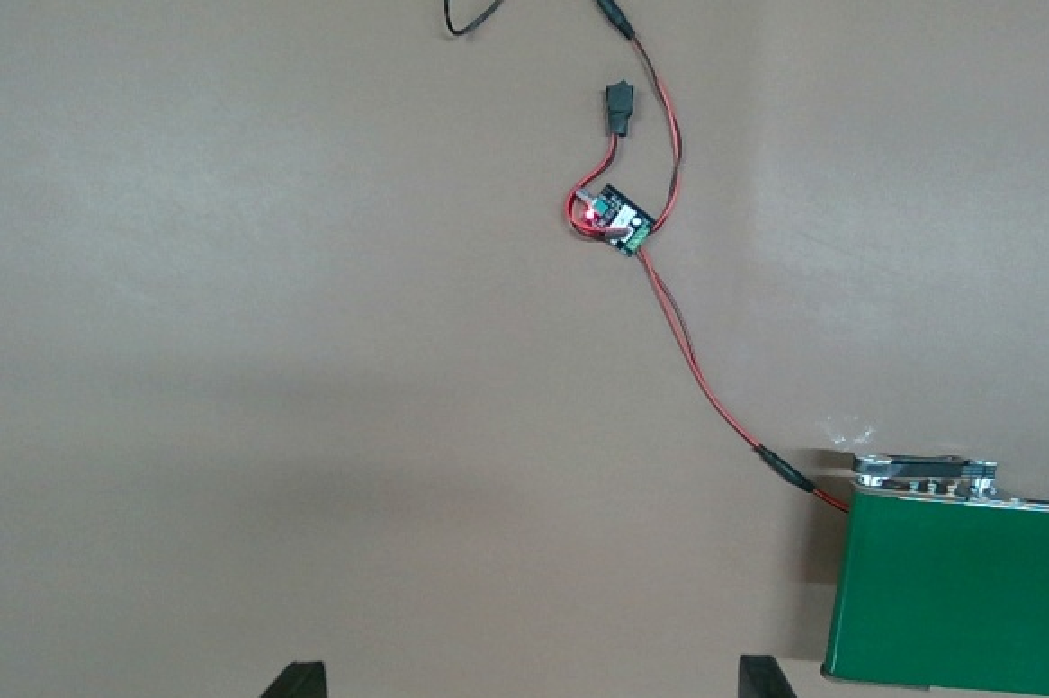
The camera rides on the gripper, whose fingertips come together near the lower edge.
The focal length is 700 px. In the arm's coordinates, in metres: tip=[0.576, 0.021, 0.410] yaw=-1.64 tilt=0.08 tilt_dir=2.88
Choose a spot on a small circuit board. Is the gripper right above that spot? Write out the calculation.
Small circuit board: at (614, 209)
Spot straight below the gripper: (577, 400)
Error right in the image ≈ 0.032 m
Error up in the image ≈ 0.152 m
Image right, in the arm's axes = (cos(yaw), sin(yaw)) = (cos(-1.64), sin(-1.64)) = (-0.069, -0.998)
Image up, in the arm's axes = (-sin(yaw), cos(yaw)) = (0.998, -0.069)
Move = error right · image right + error up · image up = 0.032 · (-0.069, -0.998) + 0.152 · (0.998, -0.069) = (0.149, -0.042) m
Goal = tip + move = (0.576, 0.021) + (0.149, -0.042) = (0.725, -0.021) m
Length of the move = √(0.149² + (-0.042)²) = 0.155 m
Lined up (within 0.02 m)? 0.155 ≥ 0.02, so no
